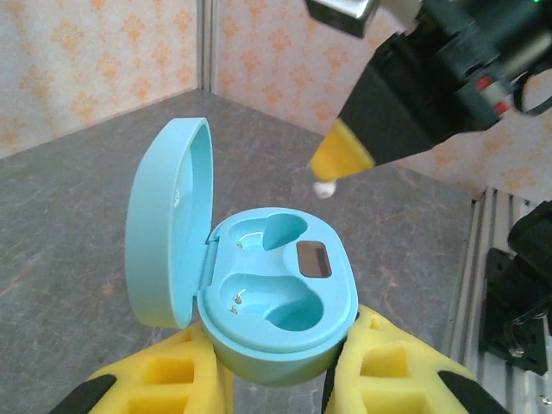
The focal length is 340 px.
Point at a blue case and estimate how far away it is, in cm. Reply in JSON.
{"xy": [269, 278], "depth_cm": 8.7}
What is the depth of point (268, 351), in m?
0.07
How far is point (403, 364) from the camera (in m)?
0.07
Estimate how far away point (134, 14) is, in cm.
67.7
